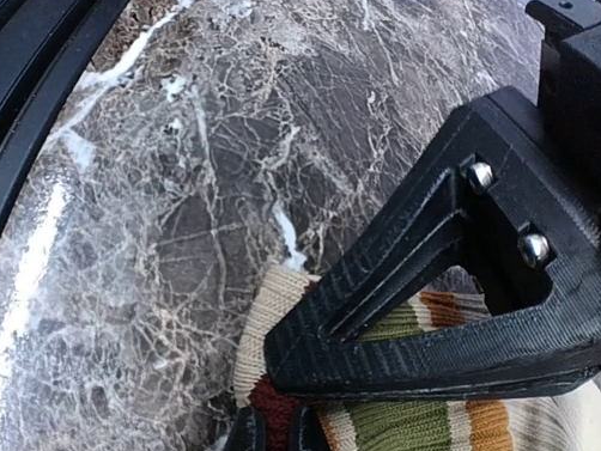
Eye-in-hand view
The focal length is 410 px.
Query: Find the depth of the cuff at (419, 446).
Result: 10.3 cm
Query: Say how far the cuff at (419, 446) is from the spot at (493, 160).
Result: 8.0 cm
Query: Is it the case that the spot at (194, 97) is closer to the camera than the spot at (343, 328)? Return a boolean.
Result: False
Query: Could you estimate how far the spot at (581, 114) is from the camera?
Result: 6.8 cm
Query: distance from the spot at (161, 294) to the spot at (343, 328)?
Result: 4.8 cm
Query: Please compare the spot at (161, 294) and the spot at (493, 160) and say which is nearer to the camera.
Result: The spot at (493, 160)
